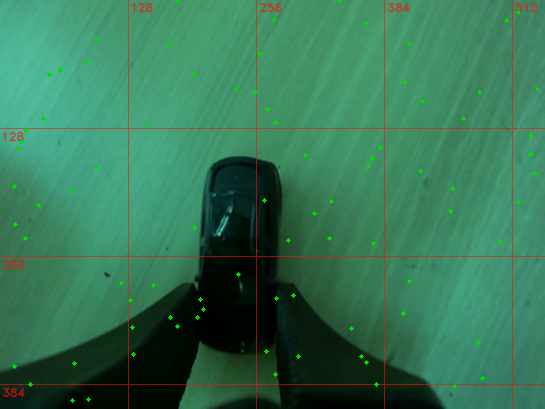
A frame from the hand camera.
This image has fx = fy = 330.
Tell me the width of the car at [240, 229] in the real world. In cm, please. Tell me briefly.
2.6 centimetres or so.

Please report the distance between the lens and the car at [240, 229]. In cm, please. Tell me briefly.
11.0 centimetres or so.

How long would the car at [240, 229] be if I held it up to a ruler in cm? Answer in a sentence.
I'd put the car at [240, 229] at 6.6 centimetres.

